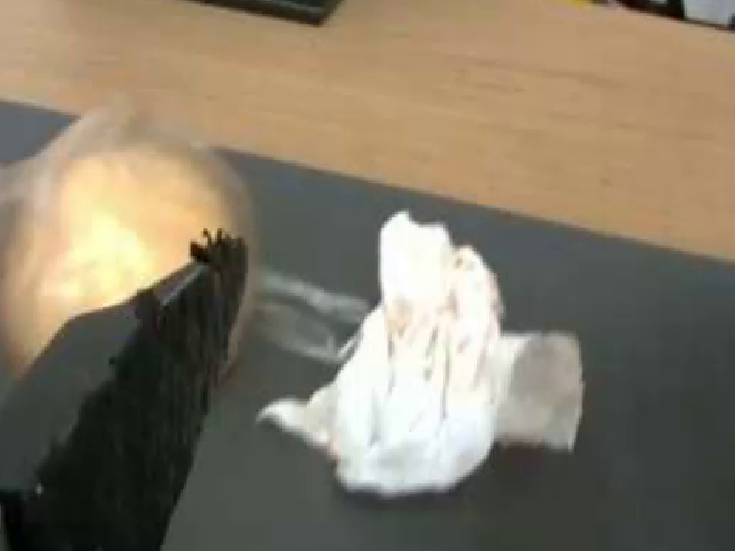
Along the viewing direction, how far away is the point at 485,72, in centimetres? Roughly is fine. Estimated at 42 centimetres.
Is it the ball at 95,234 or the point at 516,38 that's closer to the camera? The ball at 95,234 is closer.
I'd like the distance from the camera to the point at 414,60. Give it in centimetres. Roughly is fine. Roughly 43 centimetres from the viewpoint.
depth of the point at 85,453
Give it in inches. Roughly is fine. 3 inches, roughly.
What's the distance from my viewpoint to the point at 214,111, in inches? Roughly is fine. Roughly 15 inches from the viewpoint.
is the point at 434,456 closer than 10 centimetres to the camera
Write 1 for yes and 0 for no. 0
